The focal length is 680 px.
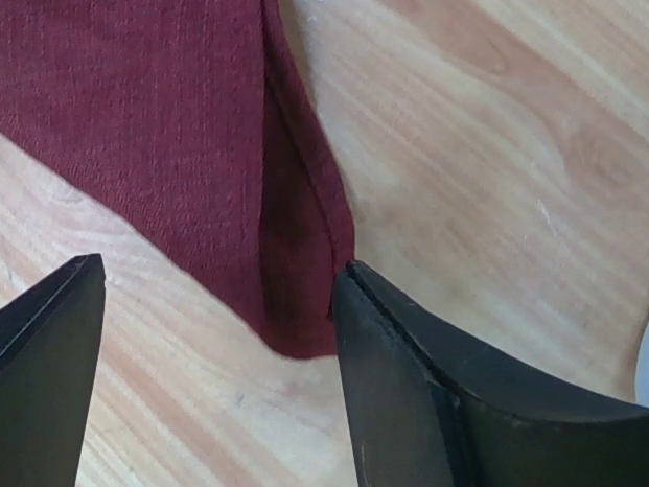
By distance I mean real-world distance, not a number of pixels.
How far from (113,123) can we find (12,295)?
0.222 feet

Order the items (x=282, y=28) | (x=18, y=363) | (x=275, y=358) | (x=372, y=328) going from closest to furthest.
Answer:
(x=18, y=363), (x=372, y=328), (x=282, y=28), (x=275, y=358)

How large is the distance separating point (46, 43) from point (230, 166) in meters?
0.068

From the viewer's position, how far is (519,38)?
178mm

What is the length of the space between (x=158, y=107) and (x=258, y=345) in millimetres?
76

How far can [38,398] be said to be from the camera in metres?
0.097

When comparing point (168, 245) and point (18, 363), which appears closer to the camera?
point (18, 363)

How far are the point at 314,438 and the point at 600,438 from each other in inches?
6.47

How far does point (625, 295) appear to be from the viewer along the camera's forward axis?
18.8 centimetres

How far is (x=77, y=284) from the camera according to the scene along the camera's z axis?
122 mm

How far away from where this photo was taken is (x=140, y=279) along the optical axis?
202mm

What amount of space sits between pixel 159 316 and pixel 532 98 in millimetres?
122

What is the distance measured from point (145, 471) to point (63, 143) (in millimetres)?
108

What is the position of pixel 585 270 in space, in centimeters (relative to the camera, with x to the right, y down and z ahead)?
(6.6, 0.6, 18.8)

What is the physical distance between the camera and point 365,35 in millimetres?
181

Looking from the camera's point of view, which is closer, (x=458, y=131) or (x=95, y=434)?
(x=458, y=131)

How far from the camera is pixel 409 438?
95 mm

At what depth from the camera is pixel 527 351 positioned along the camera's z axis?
7.61 inches

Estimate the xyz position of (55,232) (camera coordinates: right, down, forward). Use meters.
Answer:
(-0.085, -0.003, 0.203)

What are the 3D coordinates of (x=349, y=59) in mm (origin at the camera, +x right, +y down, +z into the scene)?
(6, -50, 183)

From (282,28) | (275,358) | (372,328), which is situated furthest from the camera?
(275,358)

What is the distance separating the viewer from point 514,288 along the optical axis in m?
0.190
